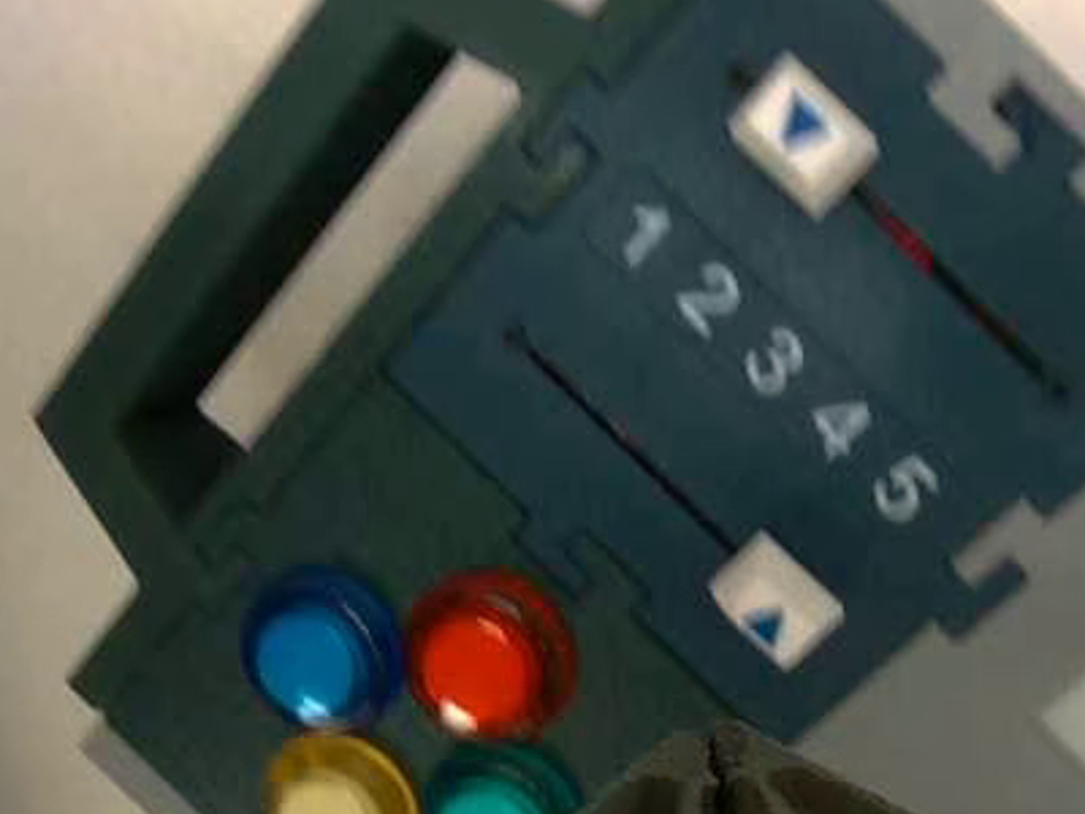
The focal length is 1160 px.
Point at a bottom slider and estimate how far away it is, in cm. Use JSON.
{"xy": [777, 601], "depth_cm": 18.7}
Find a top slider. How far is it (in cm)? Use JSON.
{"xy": [798, 137], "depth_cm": 16.5}
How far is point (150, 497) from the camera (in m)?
0.219
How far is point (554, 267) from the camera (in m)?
0.193
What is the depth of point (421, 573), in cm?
21.3
